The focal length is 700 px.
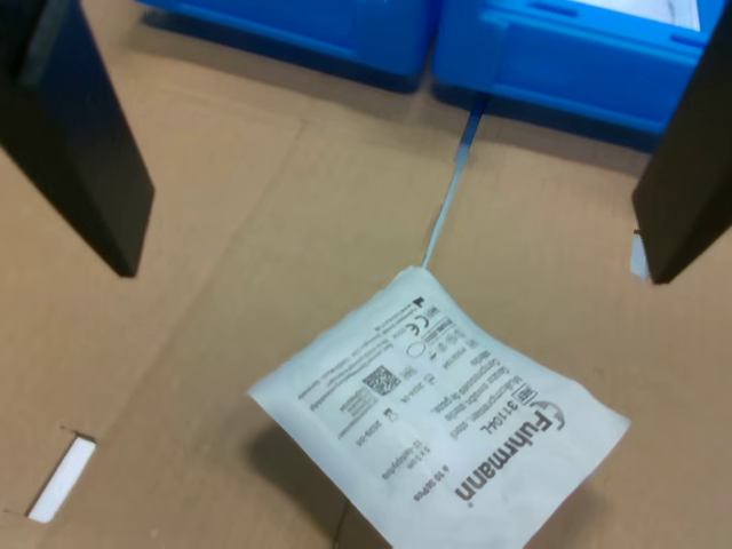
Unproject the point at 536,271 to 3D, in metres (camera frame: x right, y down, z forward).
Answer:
(0.066, 0.000, 0.278)

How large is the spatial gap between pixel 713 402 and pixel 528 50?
0.16 meters

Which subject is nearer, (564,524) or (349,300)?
(564,524)

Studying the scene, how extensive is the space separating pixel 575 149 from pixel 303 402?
199 mm

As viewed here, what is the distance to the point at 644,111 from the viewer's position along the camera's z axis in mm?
314

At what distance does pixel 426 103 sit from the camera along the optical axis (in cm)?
34.2

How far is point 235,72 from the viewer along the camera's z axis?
0.34 meters

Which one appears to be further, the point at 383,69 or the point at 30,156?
the point at 383,69

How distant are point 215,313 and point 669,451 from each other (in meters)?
0.16

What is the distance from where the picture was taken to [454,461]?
18.5 cm

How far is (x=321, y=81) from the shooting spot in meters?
0.34

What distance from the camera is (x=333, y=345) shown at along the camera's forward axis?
209 mm

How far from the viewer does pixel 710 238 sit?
0.334ft

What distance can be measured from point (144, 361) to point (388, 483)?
0.10 meters

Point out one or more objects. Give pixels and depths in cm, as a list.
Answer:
- packet (440,416): 19.3 cm

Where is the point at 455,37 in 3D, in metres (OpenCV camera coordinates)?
(0.037, -0.102, 0.306)

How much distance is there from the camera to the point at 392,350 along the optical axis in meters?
0.21

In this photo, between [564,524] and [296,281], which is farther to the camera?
[296,281]
